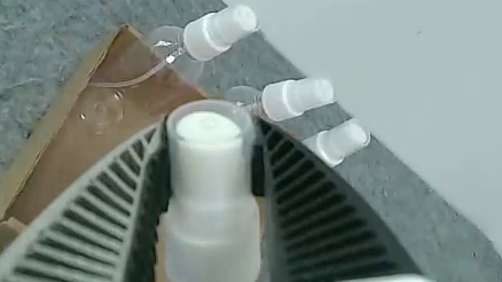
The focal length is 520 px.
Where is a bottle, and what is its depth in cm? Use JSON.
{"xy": [283, 100], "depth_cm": 30.9}
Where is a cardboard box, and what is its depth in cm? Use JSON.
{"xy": [52, 159], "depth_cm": 31.9}
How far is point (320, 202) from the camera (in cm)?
10.1
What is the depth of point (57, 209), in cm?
9.8
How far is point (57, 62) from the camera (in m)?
0.35
